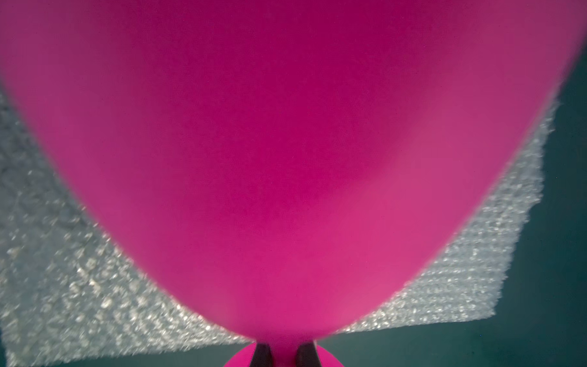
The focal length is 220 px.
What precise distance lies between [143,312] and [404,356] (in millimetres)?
234

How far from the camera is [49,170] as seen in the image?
0.370 ft

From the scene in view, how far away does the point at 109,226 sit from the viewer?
0.114 meters

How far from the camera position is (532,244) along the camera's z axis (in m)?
0.217

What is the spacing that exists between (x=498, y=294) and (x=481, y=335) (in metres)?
0.046

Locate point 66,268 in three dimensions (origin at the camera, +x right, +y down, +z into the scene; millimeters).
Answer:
(-135, 47, 121)

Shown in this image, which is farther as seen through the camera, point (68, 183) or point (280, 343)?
point (68, 183)

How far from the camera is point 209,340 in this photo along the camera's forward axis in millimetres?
160

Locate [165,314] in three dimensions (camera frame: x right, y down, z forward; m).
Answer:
(-0.090, 0.086, 0.145)

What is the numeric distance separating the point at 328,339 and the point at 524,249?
20.5cm

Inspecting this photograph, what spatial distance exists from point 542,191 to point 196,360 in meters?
0.324

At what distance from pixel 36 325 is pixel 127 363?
60 millimetres

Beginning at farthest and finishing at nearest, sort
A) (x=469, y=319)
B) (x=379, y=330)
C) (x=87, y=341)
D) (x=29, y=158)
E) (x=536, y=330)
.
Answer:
1. (x=536, y=330)
2. (x=469, y=319)
3. (x=379, y=330)
4. (x=87, y=341)
5. (x=29, y=158)

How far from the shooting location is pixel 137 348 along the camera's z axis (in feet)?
0.476

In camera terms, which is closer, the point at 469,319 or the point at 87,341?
the point at 87,341

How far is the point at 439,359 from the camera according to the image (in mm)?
222

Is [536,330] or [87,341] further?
[536,330]

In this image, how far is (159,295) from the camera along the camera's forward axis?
0.141 metres

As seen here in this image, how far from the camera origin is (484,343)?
0.768 ft

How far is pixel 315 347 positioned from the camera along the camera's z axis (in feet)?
0.240

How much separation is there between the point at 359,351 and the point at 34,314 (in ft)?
0.793

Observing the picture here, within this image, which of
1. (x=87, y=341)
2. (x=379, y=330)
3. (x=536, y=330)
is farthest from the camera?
(x=536, y=330)

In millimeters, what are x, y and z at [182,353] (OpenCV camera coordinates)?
(-84, 120, 156)
